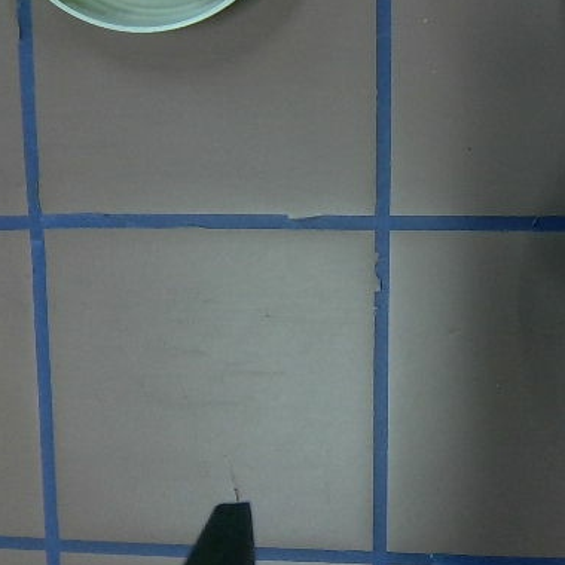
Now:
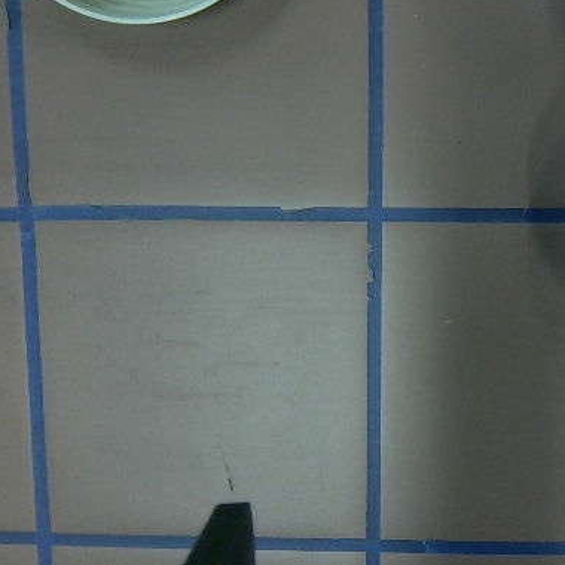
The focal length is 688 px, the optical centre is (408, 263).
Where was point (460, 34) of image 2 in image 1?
[469, 39]
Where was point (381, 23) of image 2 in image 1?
[388, 28]
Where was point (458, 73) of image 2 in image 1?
[467, 79]
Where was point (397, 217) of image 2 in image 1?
[405, 226]
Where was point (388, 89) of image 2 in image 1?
[396, 96]
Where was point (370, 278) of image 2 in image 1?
[378, 288]
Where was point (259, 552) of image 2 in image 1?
[262, 559]
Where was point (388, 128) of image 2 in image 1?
[396, 135]
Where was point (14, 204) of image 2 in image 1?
[24, 212]
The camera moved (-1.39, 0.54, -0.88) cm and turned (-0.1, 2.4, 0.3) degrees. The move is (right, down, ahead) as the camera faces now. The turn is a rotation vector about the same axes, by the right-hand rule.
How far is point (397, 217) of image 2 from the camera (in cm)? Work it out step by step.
Same point in image 1: (405, 226)
Lens distortion: small
With the camera's turn undone = (405, 226) rotated by (0.1, -2.4, -0.3) degrees = (376, 225)
Parallax in x = 376 - 397 = -21 px
Pixels from centre = 376 - 408 = -32 px
Depth = (focal length * move right - pixels from centre * move ahead) / parallax = (688 * (-1.39) - (-32) * (-0.88)) / (-21) = (-956.32 - 28.16) / (-21) = -984.48 / (-21) = 46.9 cm
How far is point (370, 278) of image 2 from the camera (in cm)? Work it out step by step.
Same point in image 1: (378, 288)
Lens distortion: small
With the camera's turn undone = (378, 288) rotated by (0.1, -2.4, -0.3) degrees = (349, 287)
Parallax in x = 349 - 370 = -21 px
Pixels from centre = 349 - 408 = -59 px
Depth = (focal length * move right - pixels from centre * move ahead) / parallax = (688 * (-1.39) - (-59) * (-0.88)) / (-21) = (-956.32 - 51.92) / (-21) = -1008.24 / (-21) = 48.0 cm
